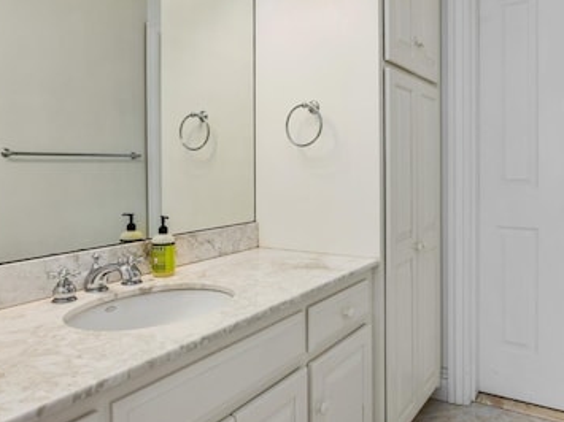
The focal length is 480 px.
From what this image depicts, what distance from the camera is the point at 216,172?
1803 millimetres

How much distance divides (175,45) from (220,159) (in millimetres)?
439

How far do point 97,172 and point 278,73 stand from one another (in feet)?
2.62

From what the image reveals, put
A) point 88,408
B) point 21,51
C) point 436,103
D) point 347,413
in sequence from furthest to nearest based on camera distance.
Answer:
point 436,103
point 347,413
point 21,51
point 88,408

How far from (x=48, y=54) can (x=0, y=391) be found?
2.96 ft

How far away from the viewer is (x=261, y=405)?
1.17m

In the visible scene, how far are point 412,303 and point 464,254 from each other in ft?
1.69

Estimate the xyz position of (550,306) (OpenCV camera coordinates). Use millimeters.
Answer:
(1265, 448, 2223)

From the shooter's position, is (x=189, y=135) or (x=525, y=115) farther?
(x=525, y=115)

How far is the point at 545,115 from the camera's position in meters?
2.14

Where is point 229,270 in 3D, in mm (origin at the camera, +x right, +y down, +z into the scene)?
(-163, 185, 1561)

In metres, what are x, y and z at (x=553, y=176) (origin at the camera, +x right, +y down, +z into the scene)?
(1.27, -0.16, 2.15)

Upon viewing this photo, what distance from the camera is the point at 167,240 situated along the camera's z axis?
1.48 m

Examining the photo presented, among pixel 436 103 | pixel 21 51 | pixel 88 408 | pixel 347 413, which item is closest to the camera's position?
pixel 88 408

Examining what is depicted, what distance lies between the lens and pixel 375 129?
1.64 meters

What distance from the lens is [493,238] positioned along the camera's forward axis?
7.67ft

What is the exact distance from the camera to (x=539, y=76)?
2.14 m

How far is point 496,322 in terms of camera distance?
2366 mm

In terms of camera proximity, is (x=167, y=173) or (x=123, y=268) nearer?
(x=123, y=268)

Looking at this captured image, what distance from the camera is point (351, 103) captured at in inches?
66.0

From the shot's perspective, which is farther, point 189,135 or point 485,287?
point 485,287

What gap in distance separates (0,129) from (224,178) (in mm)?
787

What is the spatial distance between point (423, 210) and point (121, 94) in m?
1.28
